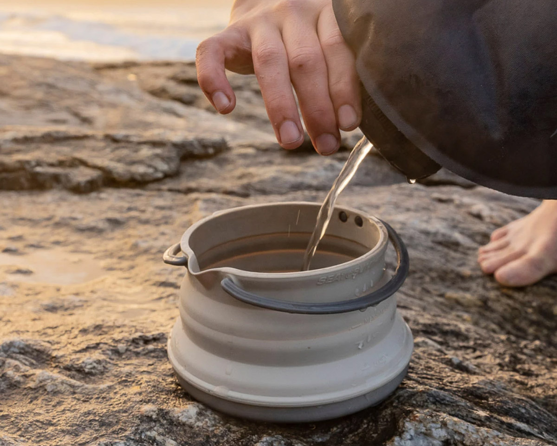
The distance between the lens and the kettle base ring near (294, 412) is 53.8 centimeters.
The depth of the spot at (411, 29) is 50.6 centimeters.
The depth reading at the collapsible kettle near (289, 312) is 52.0 centimeters.
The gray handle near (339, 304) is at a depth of 52.0 centimeters.
